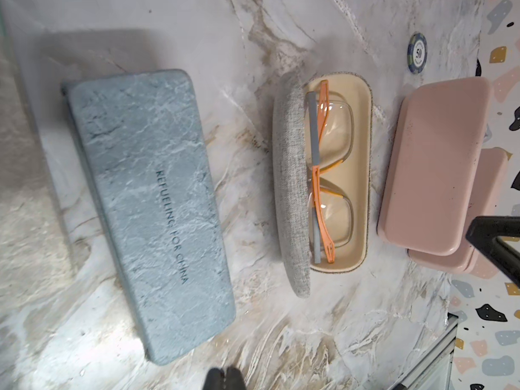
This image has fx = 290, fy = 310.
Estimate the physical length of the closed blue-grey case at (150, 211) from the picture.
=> Approx. 15.5 centimeters
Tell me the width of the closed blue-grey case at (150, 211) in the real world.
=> Approx. 6.4 centimeters
